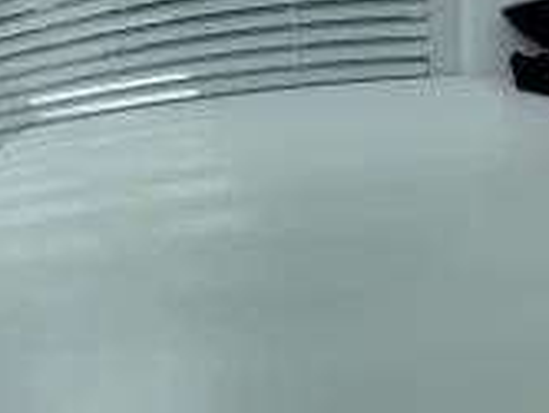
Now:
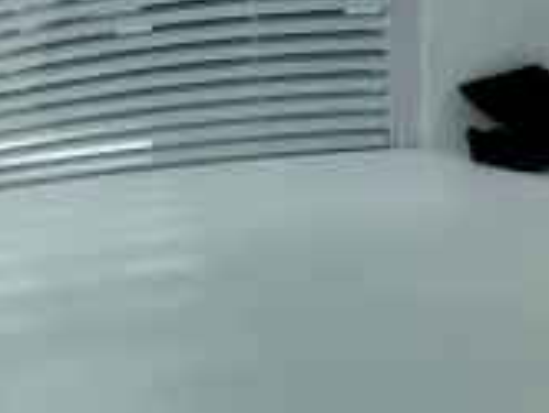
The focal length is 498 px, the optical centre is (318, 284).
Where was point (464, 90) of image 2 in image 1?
[508, 14]
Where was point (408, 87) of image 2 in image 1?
[449, 15]
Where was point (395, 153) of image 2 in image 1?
[436, 82]
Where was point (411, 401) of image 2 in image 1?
[439, 327]
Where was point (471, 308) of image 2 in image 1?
[509, 237]
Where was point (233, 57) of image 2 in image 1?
out of view
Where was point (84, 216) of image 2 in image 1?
[122, 156]
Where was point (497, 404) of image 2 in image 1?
[530, 332]
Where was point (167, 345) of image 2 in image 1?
[194, 273]
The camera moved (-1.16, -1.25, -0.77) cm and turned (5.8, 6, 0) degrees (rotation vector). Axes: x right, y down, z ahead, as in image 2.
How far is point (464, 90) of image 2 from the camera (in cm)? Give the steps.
In image 1: (508, 14)
Lens distortion: too large to triangulate
Depth ~ 51.7 cm
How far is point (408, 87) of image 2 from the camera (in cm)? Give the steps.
In image 1: (449, 15)
Lens distortion: too large to triangulate
Depth ~ 53.3 cm
